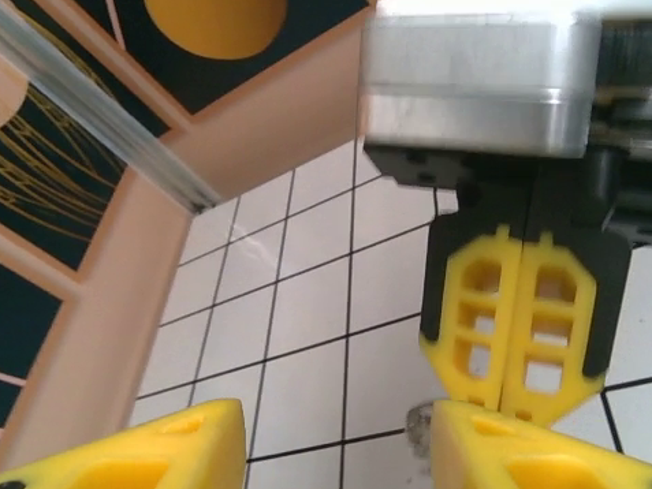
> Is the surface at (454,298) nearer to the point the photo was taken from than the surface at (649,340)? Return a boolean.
True
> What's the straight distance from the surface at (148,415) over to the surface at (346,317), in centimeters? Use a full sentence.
The 3D distance between the surface at (148,415) and the surface at (346,317) comes to 26.8 cm.
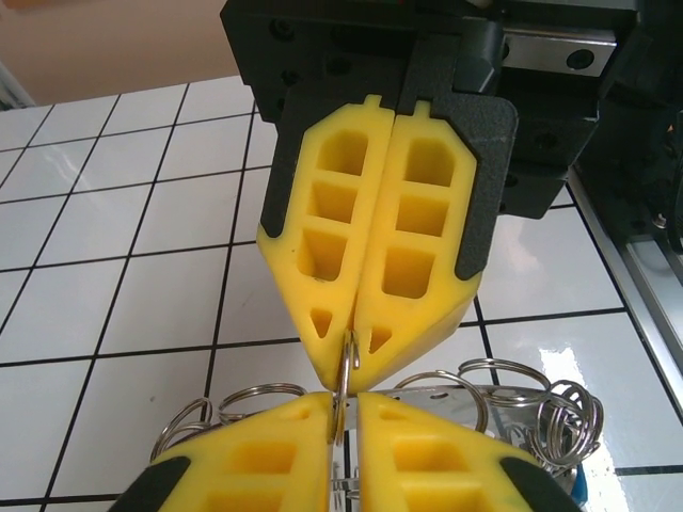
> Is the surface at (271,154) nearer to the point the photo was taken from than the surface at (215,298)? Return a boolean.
False
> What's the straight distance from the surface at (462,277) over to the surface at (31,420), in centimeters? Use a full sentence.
The 3D distance between the surface at (462,277) and the surface at (31,420) comes to 35.6 cm.
